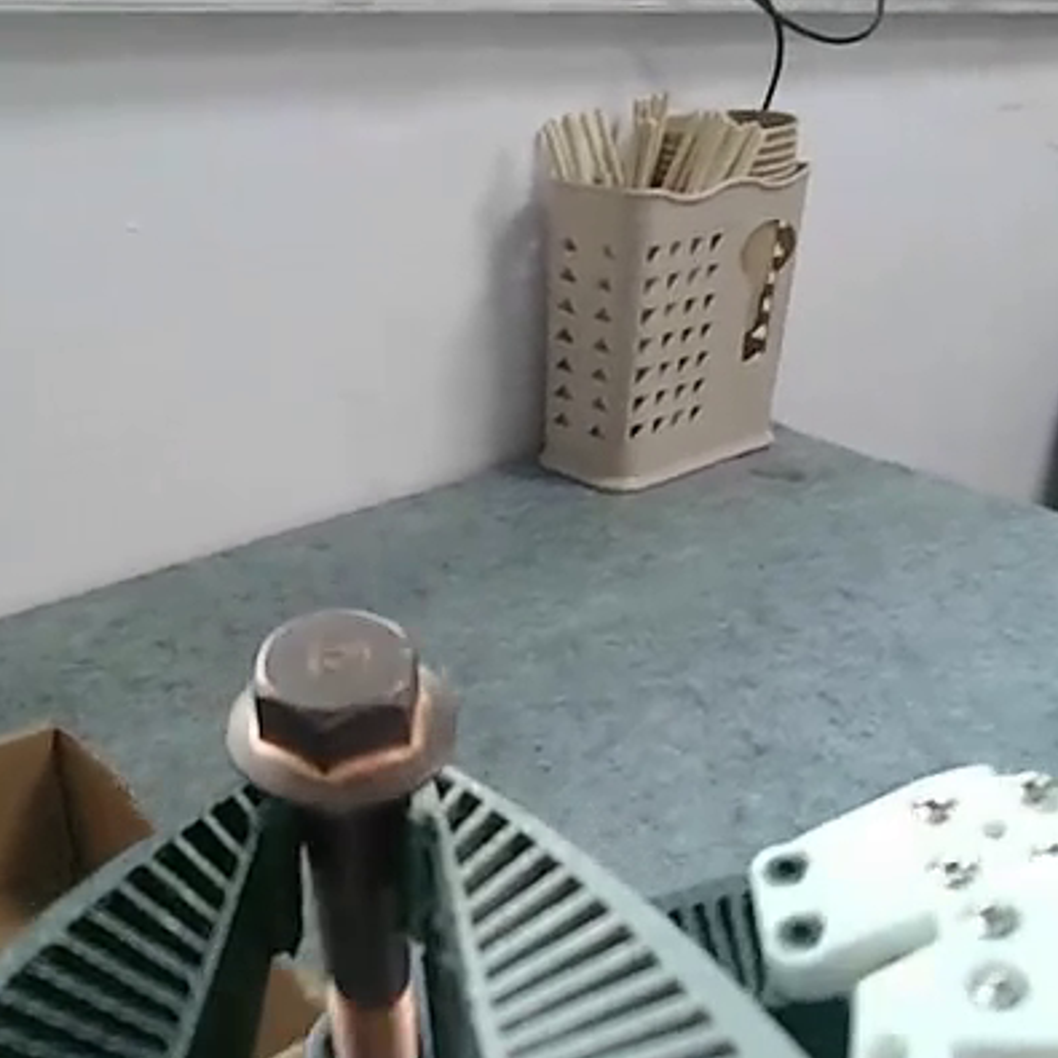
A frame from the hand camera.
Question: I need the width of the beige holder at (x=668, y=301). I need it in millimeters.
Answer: 132 mm.

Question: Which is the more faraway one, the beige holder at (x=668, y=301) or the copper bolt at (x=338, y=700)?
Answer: The beige holder.

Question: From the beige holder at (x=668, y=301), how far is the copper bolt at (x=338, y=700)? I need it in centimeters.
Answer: 55.7 cm.

